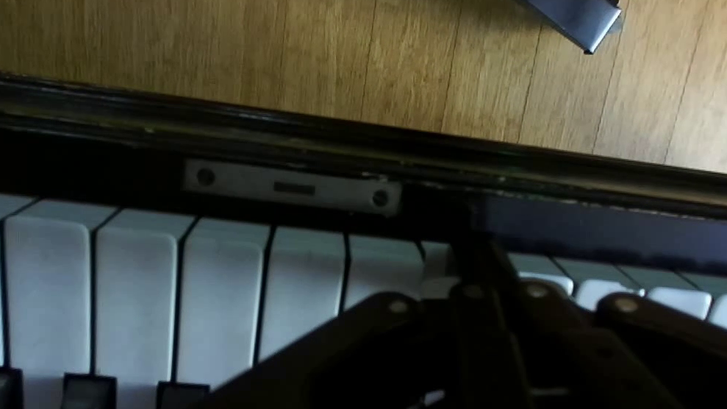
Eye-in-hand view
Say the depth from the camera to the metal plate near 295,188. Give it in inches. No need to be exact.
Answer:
I'd estimate 7 in.
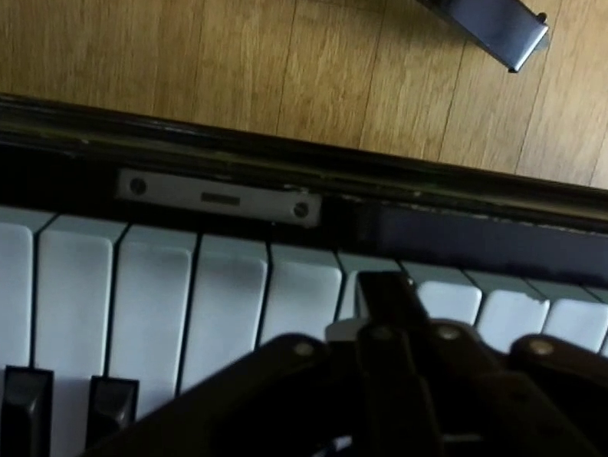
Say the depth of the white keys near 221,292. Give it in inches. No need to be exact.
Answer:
I'd estimate 7 in.
